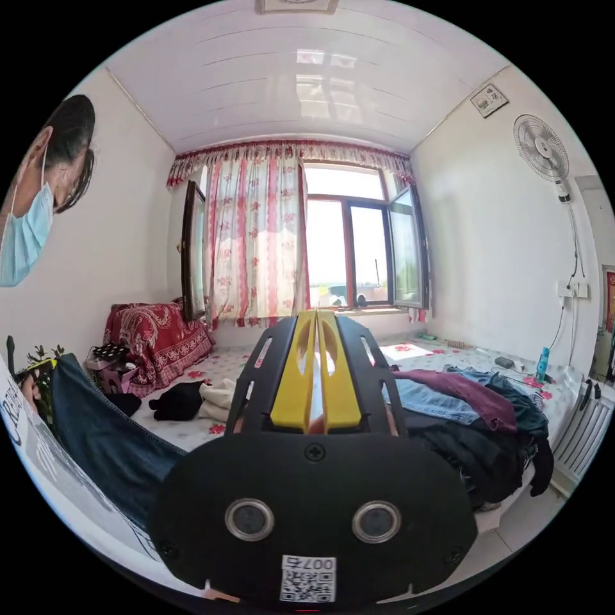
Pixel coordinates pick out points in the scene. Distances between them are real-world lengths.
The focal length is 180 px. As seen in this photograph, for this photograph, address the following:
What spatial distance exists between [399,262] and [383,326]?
33.91 inches

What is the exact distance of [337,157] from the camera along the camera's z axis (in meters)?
1.694

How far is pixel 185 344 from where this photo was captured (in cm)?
136.7

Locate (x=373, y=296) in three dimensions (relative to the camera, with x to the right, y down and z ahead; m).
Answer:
(0.886, -0.239, 2.315)

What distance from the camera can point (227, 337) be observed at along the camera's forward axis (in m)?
1.887

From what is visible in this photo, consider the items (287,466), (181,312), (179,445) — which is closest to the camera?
(287,466)

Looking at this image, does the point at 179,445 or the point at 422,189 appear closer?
the point at 179,445

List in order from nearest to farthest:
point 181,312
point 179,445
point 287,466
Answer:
point 287,466 → point 179,445 → point 181,312

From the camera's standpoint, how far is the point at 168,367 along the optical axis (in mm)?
1095

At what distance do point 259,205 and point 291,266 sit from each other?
78.6 cm

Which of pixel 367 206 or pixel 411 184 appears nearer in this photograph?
pixel 411 184

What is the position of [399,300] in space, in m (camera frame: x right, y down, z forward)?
(1.228, -0.195, 2.226)

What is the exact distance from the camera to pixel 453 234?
4.490 feet

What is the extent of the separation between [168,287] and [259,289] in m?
1.172

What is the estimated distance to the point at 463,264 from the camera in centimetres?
133.9

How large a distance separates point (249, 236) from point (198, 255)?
1.898 ft

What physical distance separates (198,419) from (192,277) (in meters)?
1.296

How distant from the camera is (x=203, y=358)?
1571mm

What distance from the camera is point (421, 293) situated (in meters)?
1.813

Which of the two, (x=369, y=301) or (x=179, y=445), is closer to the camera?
(x=179, y=445)

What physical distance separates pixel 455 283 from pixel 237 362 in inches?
91.30

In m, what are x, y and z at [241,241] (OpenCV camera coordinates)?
(-0.712, -0.779, 1.755)

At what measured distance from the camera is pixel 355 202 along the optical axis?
2.012m
